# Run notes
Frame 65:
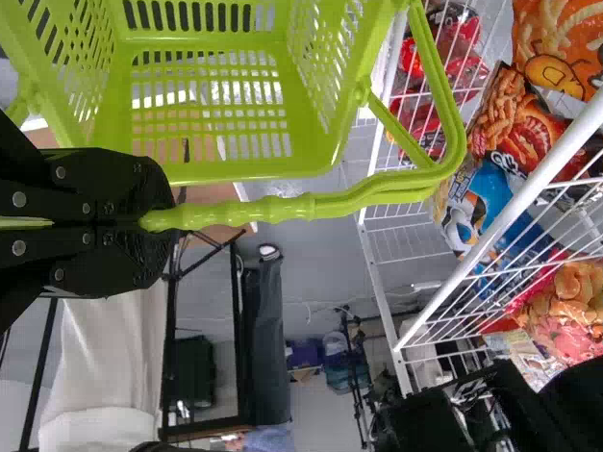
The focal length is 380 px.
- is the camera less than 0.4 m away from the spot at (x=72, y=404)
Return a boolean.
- false
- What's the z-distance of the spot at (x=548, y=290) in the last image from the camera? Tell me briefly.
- 0.440 m from the camera.
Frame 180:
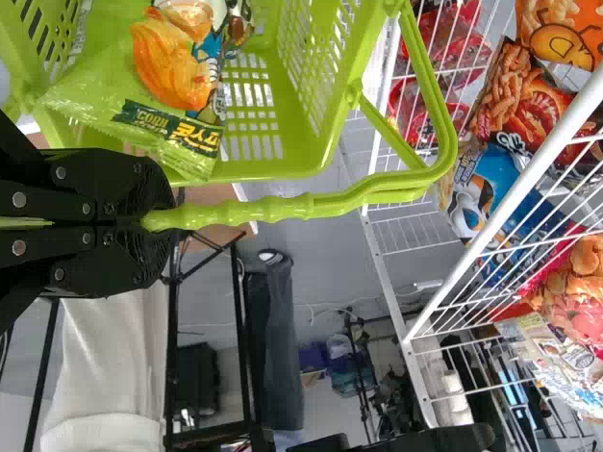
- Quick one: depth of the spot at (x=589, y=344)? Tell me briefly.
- Somewhere near 0.441 m.
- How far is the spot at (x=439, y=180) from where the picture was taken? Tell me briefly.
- Maybe 0.671 m.
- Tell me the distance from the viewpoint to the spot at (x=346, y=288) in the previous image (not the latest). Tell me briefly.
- 3.136 m or so.
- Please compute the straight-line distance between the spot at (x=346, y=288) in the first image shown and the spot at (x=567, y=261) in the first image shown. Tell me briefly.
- Looks like 2.787 m.
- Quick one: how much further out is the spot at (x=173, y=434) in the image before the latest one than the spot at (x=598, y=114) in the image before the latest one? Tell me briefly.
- Something like 1.457 m.
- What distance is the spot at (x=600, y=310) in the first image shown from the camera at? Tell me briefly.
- About 0.396 m from the camera.
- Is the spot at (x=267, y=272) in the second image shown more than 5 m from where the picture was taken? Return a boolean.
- false
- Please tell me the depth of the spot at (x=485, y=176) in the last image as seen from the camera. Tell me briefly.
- Depth: 0.584 m.
